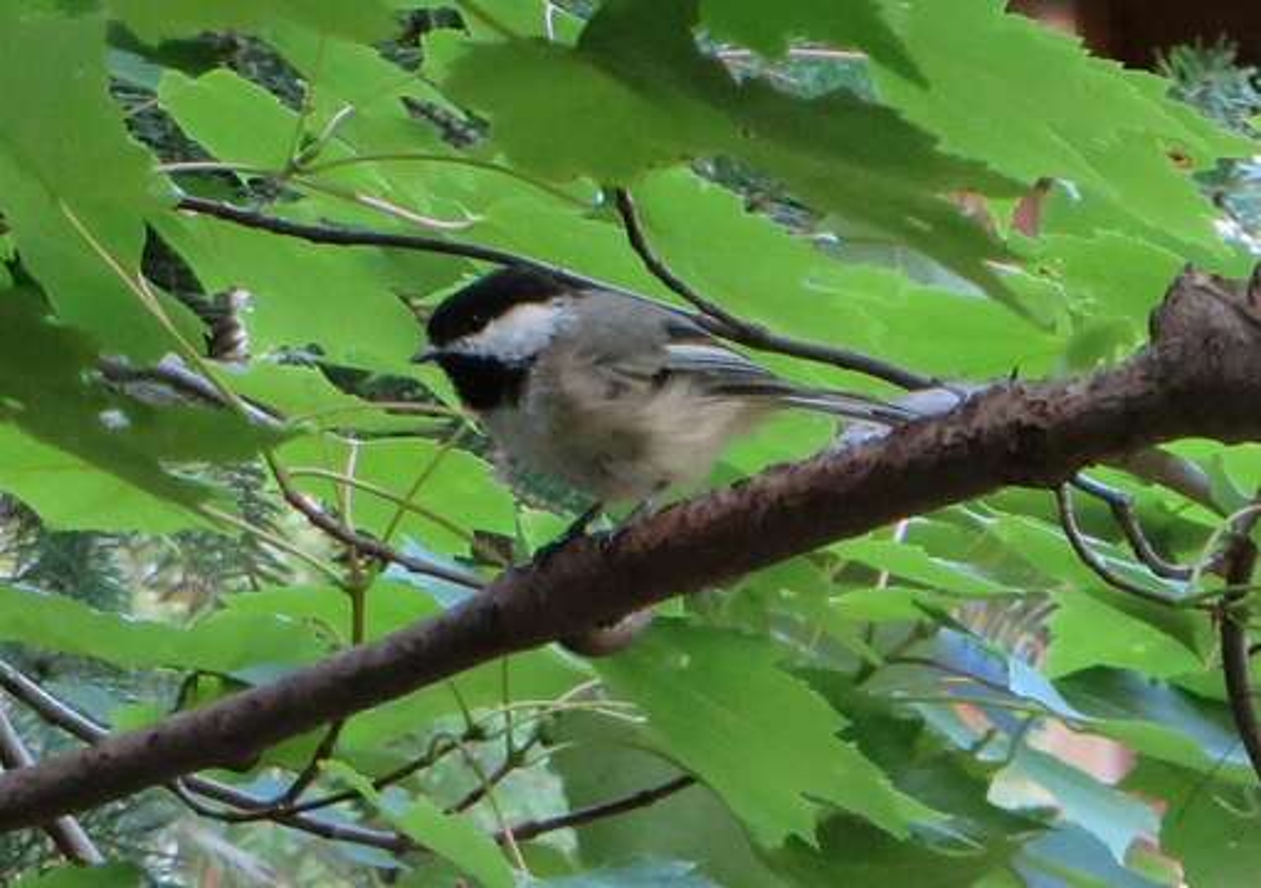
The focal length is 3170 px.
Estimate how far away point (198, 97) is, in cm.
73.3
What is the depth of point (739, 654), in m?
0.71
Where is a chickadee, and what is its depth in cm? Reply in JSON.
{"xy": [608, 386], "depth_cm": 88.1}
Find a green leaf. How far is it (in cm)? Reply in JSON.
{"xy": [753, 731], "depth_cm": 70.8}
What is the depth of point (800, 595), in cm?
76.6
